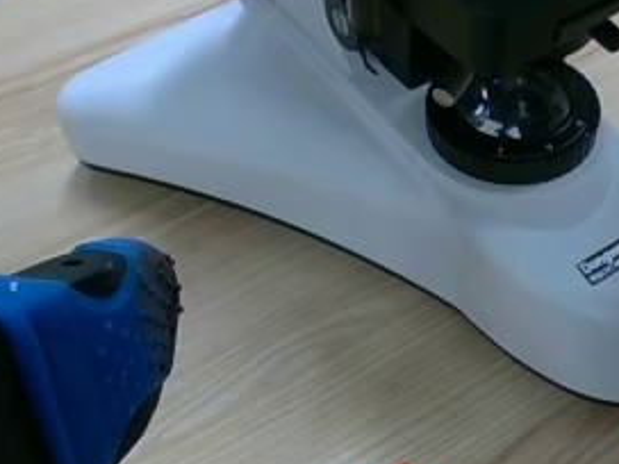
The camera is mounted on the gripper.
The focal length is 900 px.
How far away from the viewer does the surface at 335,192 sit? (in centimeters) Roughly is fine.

36 cm

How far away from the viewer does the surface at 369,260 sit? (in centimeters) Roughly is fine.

38 cm

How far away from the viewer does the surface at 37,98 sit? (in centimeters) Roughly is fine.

50 cm

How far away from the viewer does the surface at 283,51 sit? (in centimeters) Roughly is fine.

39 cm

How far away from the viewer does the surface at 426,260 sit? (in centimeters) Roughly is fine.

35 cm

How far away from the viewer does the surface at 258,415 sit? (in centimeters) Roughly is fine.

35 cm

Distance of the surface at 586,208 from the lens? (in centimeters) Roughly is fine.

32 cm

